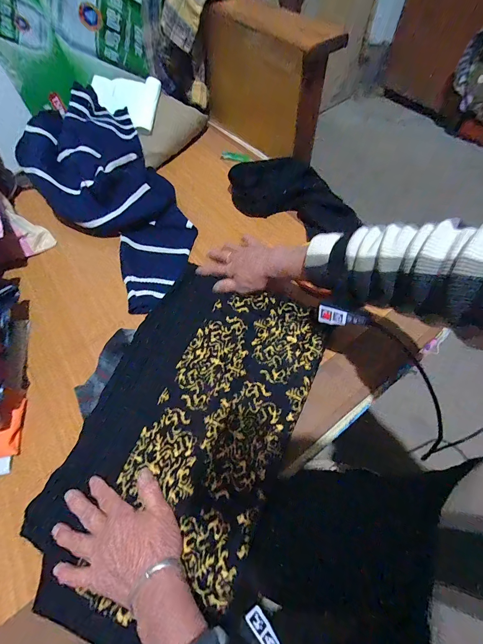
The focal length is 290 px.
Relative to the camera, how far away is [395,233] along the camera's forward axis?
30.1 cm

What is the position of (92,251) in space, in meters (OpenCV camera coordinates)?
(-0.303, -0.143, 0.599)

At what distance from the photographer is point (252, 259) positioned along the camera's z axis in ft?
1.57

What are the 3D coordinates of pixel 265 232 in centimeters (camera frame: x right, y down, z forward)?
(5.0, -18.5, 60.9)

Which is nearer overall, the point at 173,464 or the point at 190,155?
the point at 173,464

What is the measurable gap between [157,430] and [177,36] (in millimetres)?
819

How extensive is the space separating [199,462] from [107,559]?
13.1cm

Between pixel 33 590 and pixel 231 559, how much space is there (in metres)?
0.25

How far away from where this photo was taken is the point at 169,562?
0.30m

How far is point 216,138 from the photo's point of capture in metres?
0.77

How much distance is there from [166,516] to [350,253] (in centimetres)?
36.3

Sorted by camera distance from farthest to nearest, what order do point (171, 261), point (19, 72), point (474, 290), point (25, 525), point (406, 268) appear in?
point (19, 72) → point (171, 261) → point (25, 525) → point (406, 268) → point (474, 290)

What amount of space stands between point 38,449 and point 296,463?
36.6 cm

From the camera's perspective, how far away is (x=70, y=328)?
516mm

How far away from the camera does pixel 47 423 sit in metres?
0.44

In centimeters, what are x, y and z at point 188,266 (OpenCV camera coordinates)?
(-10.2, -10.6, 56.4)

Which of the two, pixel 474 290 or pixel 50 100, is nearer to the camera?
pixel 474 290

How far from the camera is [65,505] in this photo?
36.8 centimetres

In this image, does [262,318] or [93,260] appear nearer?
[262,318]

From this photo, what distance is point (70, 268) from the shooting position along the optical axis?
58.6cm

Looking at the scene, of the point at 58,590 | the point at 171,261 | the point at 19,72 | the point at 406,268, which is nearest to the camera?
the point at 406,268

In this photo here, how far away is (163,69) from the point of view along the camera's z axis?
738 millimetres

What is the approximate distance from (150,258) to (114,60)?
1.792ft
